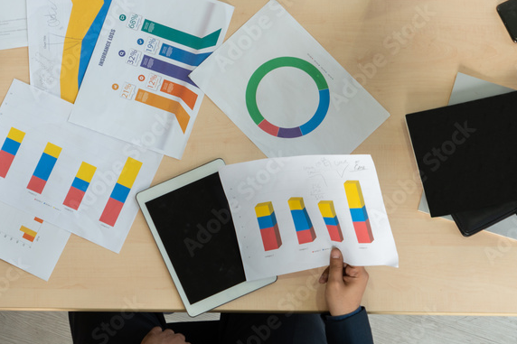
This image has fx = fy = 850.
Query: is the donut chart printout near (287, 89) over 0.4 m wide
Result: no
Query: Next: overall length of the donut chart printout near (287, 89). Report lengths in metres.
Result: 0.31 m
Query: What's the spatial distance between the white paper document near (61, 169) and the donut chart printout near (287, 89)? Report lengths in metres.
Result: 0.43 m
